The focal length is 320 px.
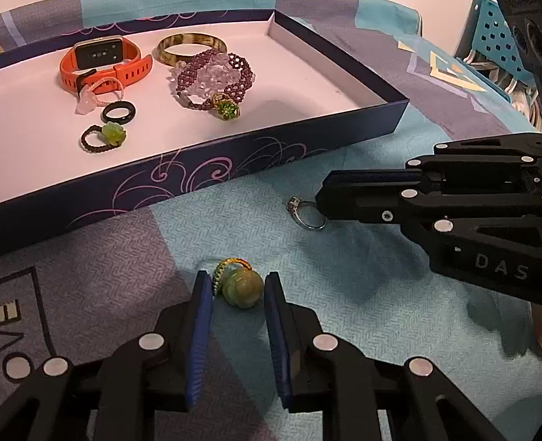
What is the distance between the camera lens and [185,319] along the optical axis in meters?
0.091

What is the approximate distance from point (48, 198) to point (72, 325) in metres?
0.053

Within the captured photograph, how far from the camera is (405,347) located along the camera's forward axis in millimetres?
128

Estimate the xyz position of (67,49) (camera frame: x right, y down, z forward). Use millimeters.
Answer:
(-168, -144, 197)

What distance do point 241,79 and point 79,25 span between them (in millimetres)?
222

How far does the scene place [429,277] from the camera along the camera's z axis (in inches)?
6.10

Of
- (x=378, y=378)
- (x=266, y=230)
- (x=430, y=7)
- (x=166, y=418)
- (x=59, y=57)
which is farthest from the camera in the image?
(x=430, y=7)

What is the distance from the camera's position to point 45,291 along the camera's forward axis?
107mm

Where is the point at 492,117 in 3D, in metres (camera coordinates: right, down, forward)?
(0.291, -0.125, 0.319)

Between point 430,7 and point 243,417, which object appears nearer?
point 243,417

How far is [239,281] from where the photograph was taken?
122 mm

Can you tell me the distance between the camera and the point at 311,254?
150 mm

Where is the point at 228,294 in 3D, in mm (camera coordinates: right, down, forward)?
(-16, 30, 123)

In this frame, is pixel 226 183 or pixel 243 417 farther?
pixel 226 183

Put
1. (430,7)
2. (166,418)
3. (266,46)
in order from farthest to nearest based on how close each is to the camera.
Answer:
1. (430,7)
2. (266,46)
3. (166,418)

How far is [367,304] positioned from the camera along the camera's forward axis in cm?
13.9

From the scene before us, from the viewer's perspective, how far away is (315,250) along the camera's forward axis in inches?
5.95

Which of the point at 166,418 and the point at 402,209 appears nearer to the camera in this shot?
the point at 166,418

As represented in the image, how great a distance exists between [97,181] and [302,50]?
0.795 feet

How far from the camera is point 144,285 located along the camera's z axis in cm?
12.2

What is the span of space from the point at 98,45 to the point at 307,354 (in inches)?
10.04

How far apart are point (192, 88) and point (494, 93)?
1.548 ft

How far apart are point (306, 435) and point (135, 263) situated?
3.93 inches
